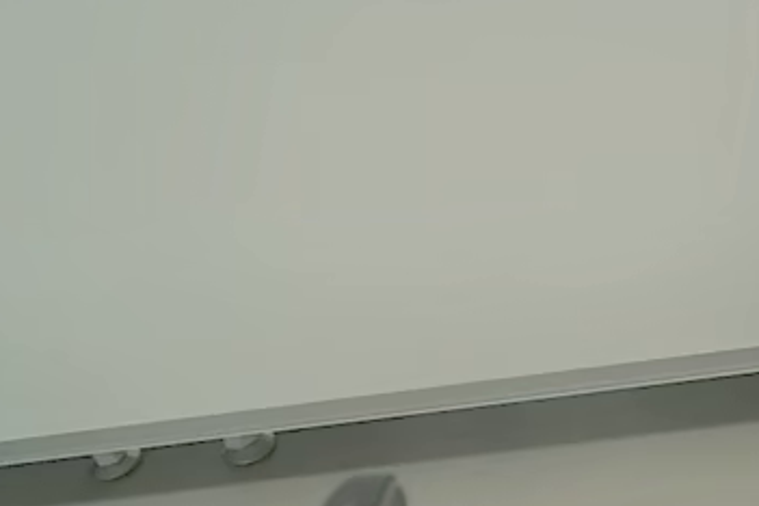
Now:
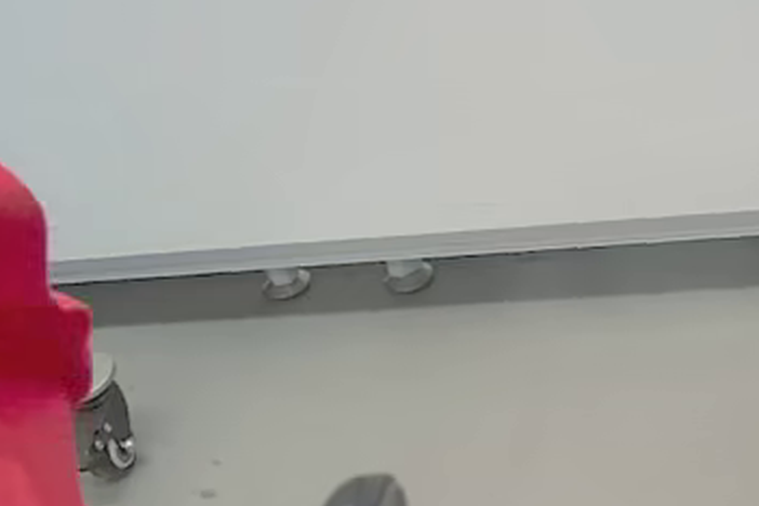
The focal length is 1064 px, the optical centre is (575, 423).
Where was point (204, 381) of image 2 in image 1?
out of view
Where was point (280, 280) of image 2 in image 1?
[107, 460]
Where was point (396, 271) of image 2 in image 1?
[235, 443]
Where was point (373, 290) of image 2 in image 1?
[210, 465]
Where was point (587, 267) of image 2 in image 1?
[440, 425]
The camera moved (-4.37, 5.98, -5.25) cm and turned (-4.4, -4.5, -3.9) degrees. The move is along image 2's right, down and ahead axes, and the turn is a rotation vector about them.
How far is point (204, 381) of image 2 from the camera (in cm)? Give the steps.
Same point in image 1: out of view, so can't triangulate
Depth ≈ 80.0 cm
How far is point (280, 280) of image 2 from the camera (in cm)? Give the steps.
Same point in image 1: (107, 460)
Lens distortion: small
With the camera's turn undone = (107, 460) rotated by (4.4, 4.5, 3.9) degrees = (204, 350)
Disparity in x = 204 - 280 = -76 px
Pixels from centre = 204 - 575 = -371 px
Depth = (focal length * move right - pixels from centre * move ahead) / disparity = (1064 * (-4.37) - (-371) * (-5.25)) / (-76) = (-4649.68 - 1947.75) / (-76) = -6597.43 / (-76) = 86.8 cm
